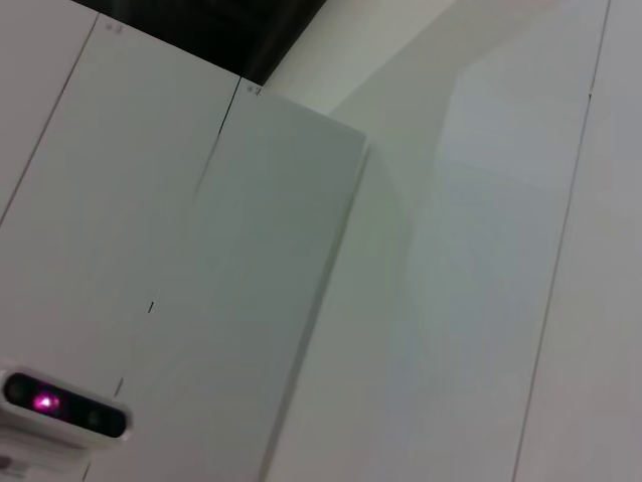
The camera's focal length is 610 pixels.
From where this photo was taken, how far away is the surface at (191, 163)? Measure in mm.
1248 mm

Which of these two is further from the camera: the surface at (342, 338), the surface at (625, 302)?
The surface at (342, 338)

Given the surface at (424, 227) and the surface at (314, 386), return the one closer to the camera.
The surface at (424, 227)

Find the depth of the surface at (194, 92). Measure in mm.
1255 mm

Depth reading at the surface at (38, 198)? Measure in mm.
1160 mm

If I drew a straight line from the surface at (191, 163) to the surface at (625, 302), how long would it be? Measure in mm.
887 mm

